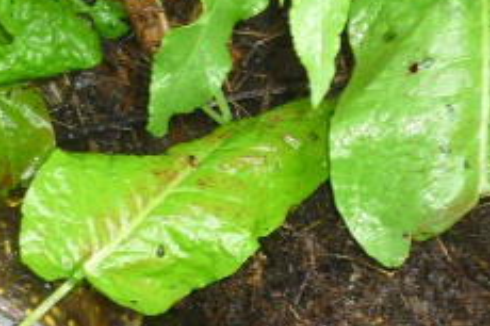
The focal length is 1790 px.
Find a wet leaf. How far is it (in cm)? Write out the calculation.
Pixel: (171, 207)
Edges: (24, 258), (324, 156)
Size in pixels = sqrt((324 - 24)**2 + (258 - 156)**2) = 317 px
Physical size ~ 12.2 cm
Depth = focal length * physical size / size in pixels = 1790 * 12.2 / 317 = 68.9 cm
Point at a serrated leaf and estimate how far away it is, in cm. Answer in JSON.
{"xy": [484, 109], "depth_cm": 69.1}
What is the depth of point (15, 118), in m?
0.750
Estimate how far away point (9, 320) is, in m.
0.717
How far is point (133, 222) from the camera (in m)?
0.692
